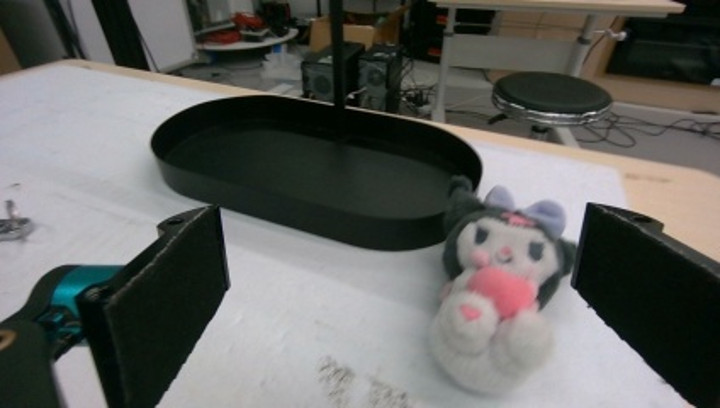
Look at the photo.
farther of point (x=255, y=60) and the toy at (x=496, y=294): point (x=255, y=60)
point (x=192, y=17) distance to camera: 2547 millimeters
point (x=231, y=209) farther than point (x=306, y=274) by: 50 millimeters
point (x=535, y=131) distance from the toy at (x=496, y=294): 1129 millimeters
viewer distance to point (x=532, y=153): 376 millimeters
